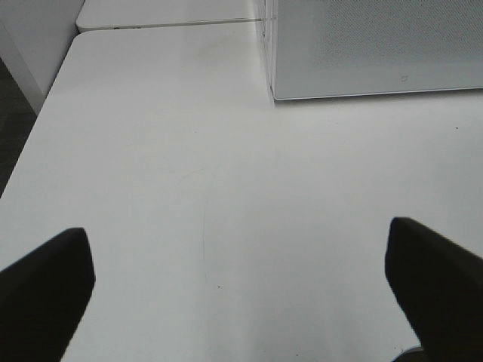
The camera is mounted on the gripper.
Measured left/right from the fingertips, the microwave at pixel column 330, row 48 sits 4.7 inches right.
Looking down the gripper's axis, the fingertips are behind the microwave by 15.0 inches.
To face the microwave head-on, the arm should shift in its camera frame up.
